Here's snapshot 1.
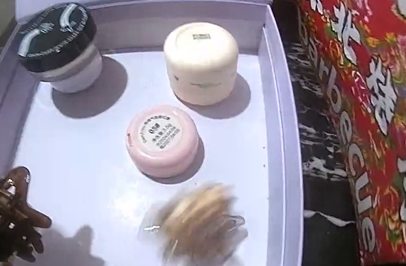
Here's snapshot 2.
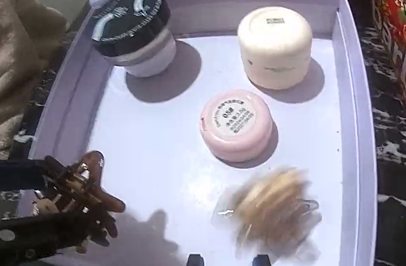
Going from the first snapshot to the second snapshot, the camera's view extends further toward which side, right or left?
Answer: left
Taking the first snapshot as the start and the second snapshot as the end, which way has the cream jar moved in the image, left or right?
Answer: right
